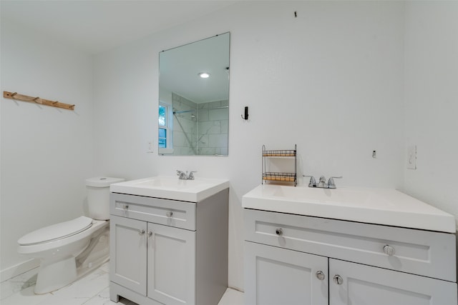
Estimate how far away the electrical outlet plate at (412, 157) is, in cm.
102.4
